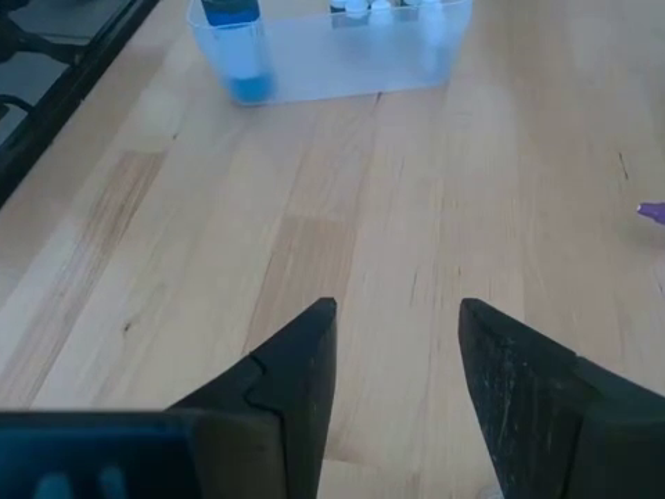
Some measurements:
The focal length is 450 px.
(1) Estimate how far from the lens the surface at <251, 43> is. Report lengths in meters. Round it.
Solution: 0.29 meters
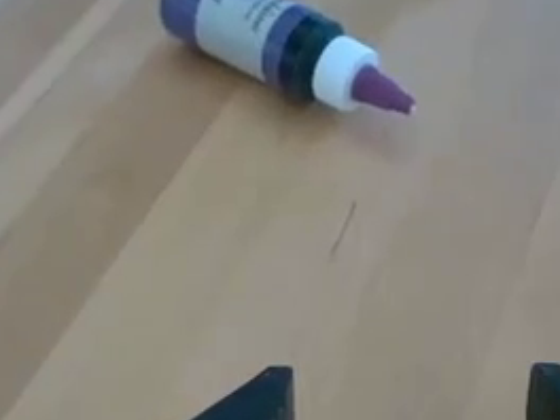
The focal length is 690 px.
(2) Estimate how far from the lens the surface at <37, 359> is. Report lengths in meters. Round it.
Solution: 0.24 meters
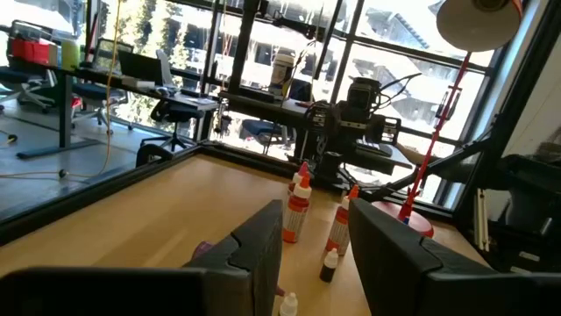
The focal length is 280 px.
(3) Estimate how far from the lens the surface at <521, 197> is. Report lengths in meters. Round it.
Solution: 0.75 meters
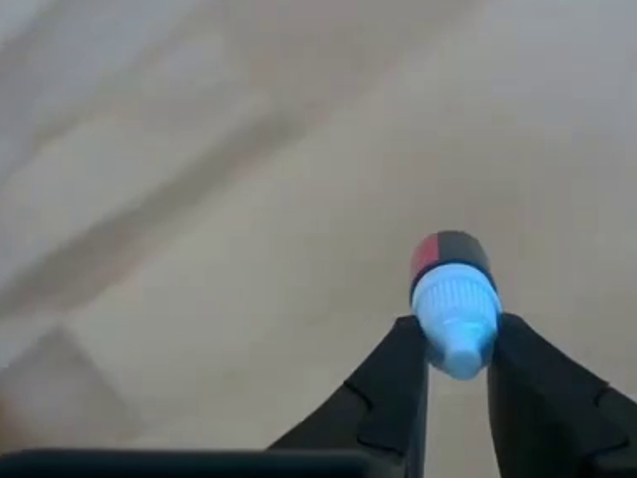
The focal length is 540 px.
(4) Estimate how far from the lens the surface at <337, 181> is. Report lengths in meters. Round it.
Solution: 0.17 meters
